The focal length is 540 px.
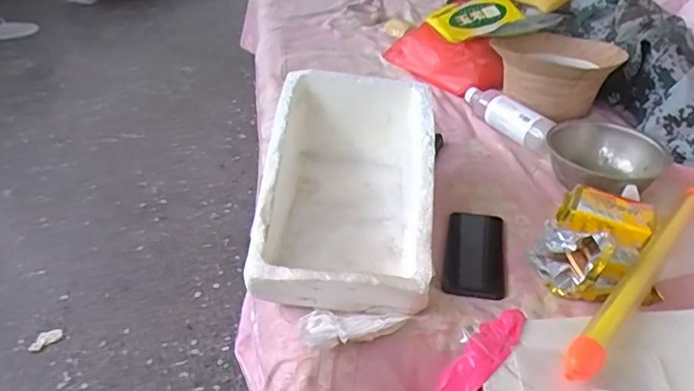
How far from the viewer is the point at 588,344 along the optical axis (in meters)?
0.514

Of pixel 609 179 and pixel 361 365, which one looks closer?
pixel 361 365

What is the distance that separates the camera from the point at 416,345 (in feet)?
1.941

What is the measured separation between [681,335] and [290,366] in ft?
1.334

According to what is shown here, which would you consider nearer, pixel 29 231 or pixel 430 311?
pixel 430 311

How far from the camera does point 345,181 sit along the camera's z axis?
2.683 feet

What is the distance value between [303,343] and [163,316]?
2.232 ft

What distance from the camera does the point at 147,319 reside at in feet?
3.771

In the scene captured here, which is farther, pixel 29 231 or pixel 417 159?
pixel 29 231

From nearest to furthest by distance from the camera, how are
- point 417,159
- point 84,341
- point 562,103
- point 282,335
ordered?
point 282,335, point 417,159, point 562,103, point 84,341

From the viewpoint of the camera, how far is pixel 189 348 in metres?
1.081

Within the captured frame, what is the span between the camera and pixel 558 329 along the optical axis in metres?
0.556

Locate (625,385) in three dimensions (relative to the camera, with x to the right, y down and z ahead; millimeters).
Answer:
(256, 174, 495)

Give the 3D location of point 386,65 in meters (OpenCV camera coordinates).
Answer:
(0.093, -0.308, 1.277)

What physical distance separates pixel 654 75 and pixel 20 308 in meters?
1.378

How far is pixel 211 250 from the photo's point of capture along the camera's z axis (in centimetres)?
134.1

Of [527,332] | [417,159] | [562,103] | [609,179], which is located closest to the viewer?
[527,332]

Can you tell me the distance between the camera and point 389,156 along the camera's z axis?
867 mm

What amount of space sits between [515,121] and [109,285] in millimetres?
955

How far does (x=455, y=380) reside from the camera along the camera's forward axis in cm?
52.0

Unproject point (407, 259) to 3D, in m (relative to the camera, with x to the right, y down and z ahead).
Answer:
(0.077, 0.082, 0.686)

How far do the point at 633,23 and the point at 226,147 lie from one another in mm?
1144

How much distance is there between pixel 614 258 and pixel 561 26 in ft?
2.361
